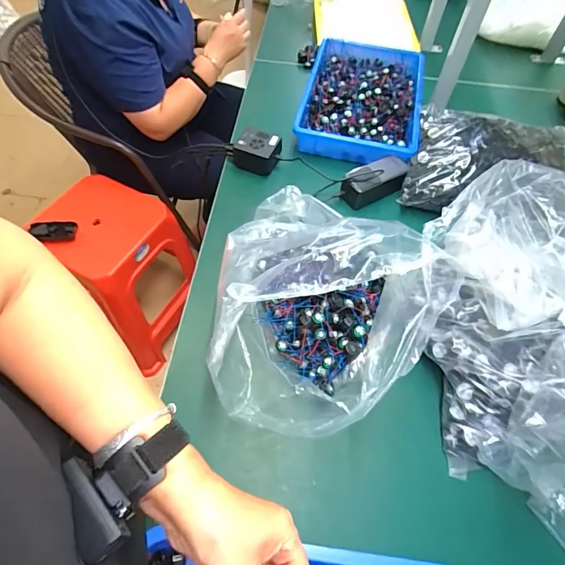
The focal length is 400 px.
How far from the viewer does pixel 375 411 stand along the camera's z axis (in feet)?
1.867

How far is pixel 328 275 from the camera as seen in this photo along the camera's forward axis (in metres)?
0.448

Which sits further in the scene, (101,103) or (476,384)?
(101,103)

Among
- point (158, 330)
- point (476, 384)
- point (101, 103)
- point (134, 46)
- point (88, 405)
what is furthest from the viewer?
point (158, 330)

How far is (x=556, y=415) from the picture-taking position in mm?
466

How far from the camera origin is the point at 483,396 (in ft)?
1.628

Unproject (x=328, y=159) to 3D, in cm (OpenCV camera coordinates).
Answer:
(9.5, -25.7, 83.6)

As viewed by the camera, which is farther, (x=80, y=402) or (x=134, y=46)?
(x=134, y=46)

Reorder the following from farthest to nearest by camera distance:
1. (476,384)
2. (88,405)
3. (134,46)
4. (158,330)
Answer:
(158,330), (134,46), (476,384), (88,405)

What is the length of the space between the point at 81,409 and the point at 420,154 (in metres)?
0.704

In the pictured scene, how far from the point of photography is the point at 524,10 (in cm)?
120.1

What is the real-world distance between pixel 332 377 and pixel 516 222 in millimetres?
335

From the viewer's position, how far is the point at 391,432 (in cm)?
55.6

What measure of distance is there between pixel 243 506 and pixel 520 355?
1.271ft

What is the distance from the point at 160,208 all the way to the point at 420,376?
81.8 cm

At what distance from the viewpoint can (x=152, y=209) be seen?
3.584 ft

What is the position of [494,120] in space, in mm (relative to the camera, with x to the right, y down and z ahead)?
(394, -303, 749)

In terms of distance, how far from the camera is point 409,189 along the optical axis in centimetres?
73.4

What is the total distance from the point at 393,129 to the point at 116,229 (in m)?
0.734

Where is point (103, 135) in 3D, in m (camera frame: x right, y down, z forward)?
(-0.461, -0.379, 1.037)

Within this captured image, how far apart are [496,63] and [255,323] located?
102.4cm

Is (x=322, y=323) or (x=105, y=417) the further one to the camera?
(x=322, y=323)

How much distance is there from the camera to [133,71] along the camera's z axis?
0.909 m
